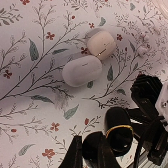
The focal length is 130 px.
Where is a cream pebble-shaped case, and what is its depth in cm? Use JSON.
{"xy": [101, 45], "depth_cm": 20.9}
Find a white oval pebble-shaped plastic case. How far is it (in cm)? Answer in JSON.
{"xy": [82, 71], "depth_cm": 18.7}
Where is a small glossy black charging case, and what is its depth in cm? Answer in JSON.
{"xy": [118, 131], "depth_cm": 8.6}
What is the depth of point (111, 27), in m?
0.26
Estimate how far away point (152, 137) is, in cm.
15.4
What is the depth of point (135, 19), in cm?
30.1
